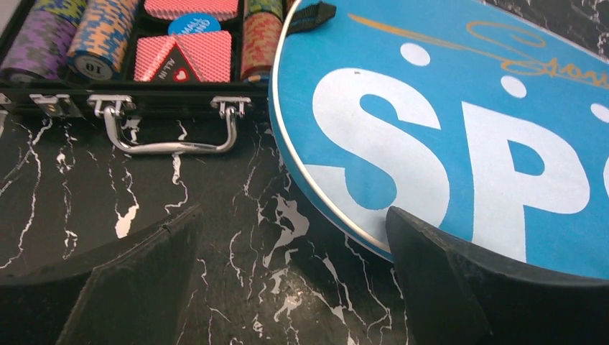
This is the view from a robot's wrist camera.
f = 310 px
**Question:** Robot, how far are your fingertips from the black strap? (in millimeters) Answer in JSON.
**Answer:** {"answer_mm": 126}

